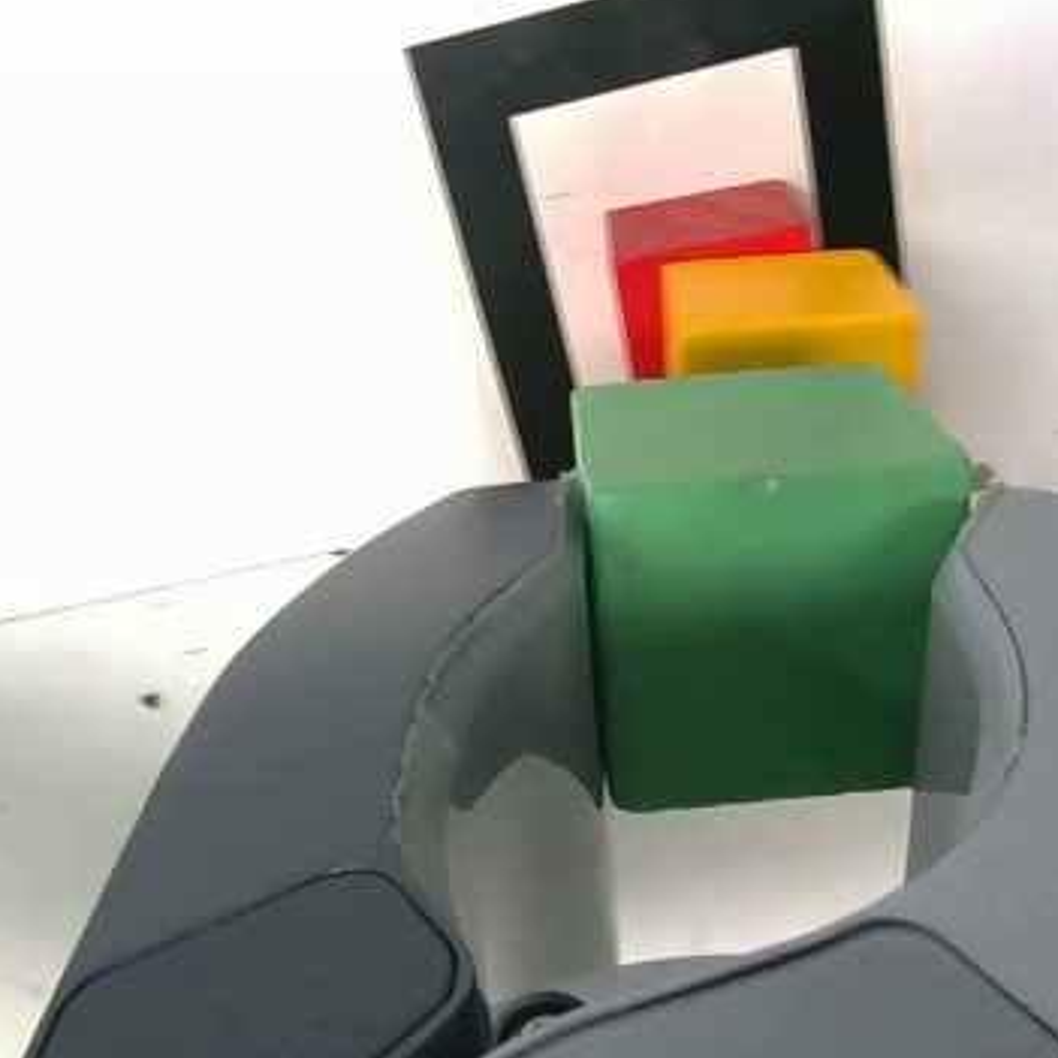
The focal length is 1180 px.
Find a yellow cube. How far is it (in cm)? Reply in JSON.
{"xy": [752, 314], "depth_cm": 19.6}
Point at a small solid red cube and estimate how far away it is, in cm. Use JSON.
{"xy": [758, 218], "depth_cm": 23.7}
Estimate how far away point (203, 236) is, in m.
0.264
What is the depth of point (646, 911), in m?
0.378
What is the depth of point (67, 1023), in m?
0.068
